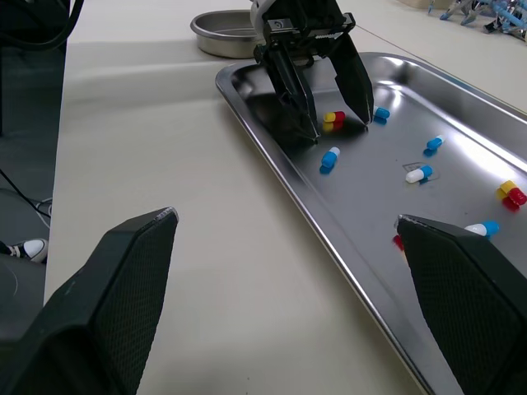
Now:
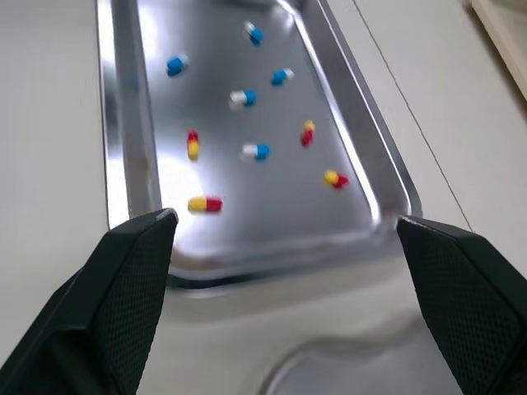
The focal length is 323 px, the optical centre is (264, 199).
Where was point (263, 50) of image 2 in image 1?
[396, 127]
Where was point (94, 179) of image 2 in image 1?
[319, 315]
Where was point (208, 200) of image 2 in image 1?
hidden
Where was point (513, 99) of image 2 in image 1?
out of view
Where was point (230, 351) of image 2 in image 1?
out of view
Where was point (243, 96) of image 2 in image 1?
[415, 173]
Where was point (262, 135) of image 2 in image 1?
[461, 209]
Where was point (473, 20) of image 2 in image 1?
out of view
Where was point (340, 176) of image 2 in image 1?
out of view
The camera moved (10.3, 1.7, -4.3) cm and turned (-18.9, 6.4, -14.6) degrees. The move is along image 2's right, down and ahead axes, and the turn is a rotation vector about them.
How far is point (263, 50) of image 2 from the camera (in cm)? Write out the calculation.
Match in image 1: (396, 127)
Lens distortion: small
Without the rotation = (396, 127) rotated by (18.9, -6.4, 14.6) degrees = (397, 45)
Disparity in x = 397 − 263 = 134 px
Pixels from centre = 397 − 264 = 133 px
Depth = (focal length × move right − pixels from centre × move ahead) ÷ disparity = (323 × 10.3 − 133 × (-4.3)) ÷ 134 = (3326.9 − (-571.9)) ÷ 134 = 3898.8 ÷ 134 = 29.1 cm
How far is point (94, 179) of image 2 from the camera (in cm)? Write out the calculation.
Match in image 1: (319, 315)
Lens distortion: small
Without the rotation = (319, 315) rotated by (18.9, -6.4, 14.6) degrees = (265, 209)
Disparity in x = 265 − 94 = 171 px
Pixels from centre = 265 − 264 = 1 px
Depth = (focal length × move right − pixels from centre × move ahead) ÷ disparity = (323 × 10.3 − 1 × (-4.3)) ÷ 171 = (3326.9 − (-4.3)) ÷ 171 = 3331.2 ÷ 171 = 19.5 cm
